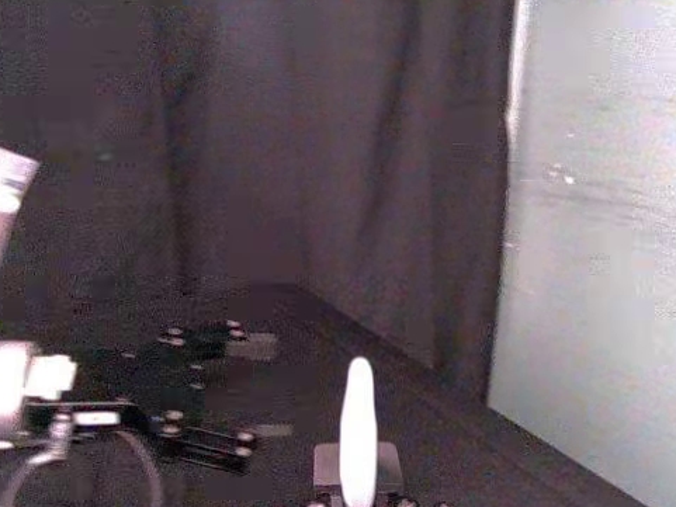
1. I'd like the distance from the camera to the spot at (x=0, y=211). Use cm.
22.7
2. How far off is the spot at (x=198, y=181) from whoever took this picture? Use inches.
30.3
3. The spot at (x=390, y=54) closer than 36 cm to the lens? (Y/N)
N
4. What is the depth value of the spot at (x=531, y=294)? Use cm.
85.4
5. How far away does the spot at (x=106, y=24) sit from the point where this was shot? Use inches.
25.4
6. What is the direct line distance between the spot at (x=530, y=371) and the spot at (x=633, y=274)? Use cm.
23.6
